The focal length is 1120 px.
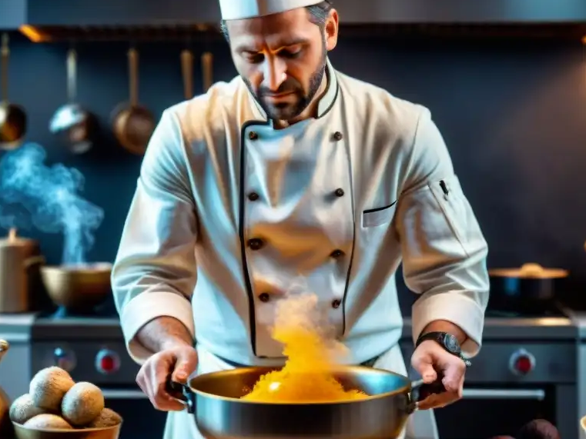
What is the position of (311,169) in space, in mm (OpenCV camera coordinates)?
(35, -96, 2141)

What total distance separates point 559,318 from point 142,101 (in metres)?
1.57

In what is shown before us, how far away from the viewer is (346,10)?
3.19m

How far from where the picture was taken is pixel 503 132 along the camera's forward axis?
382 centimetres

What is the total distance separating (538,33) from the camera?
11.8ft

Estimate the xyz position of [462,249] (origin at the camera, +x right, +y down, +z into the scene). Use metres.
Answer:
(0.32, 0.06, 2.11)

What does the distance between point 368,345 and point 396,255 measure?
0.63ft

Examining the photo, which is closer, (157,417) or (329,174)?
(329,174)

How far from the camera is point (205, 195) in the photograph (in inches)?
85.8

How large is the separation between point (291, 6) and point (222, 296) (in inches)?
24.6

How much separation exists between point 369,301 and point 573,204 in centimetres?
177

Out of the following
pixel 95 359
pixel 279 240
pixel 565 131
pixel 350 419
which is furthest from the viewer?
pixel 565 131

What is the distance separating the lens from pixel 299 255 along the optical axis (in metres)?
2.16

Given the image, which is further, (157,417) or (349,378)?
(157,417)

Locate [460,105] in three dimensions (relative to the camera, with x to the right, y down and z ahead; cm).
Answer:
(57, -39, 382)

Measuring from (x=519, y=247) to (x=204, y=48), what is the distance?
1.27m

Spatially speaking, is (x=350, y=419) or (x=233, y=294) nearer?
(x=350, y=419)

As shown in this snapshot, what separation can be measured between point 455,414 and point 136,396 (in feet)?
3.13

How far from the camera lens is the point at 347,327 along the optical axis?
2239 millimetres

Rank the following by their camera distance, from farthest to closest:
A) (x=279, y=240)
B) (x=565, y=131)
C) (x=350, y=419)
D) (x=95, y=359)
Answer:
(x=565, y=131) → (x=95, y=359) → (x=279, y=240) → (x=350, y=419)

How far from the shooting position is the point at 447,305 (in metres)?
2.01

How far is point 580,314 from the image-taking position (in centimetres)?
348

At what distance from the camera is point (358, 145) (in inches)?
86.5
